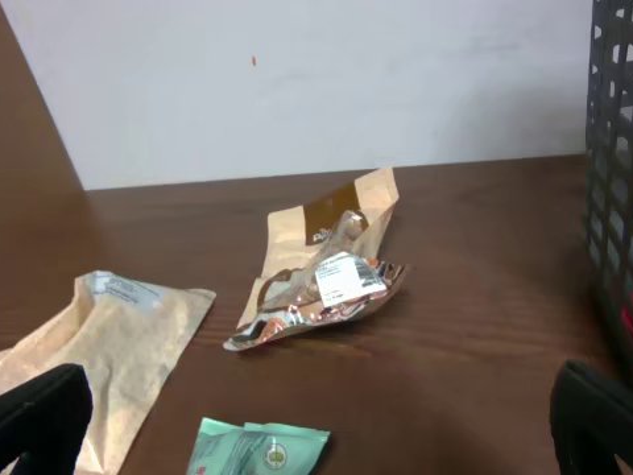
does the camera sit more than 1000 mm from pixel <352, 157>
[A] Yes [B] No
[B]
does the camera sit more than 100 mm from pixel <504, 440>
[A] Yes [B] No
[A]
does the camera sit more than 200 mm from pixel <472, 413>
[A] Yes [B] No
[A]
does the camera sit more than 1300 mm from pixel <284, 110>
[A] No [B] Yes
[A]
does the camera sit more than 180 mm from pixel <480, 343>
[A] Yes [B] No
[A]
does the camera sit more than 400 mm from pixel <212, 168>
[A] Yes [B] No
[A]
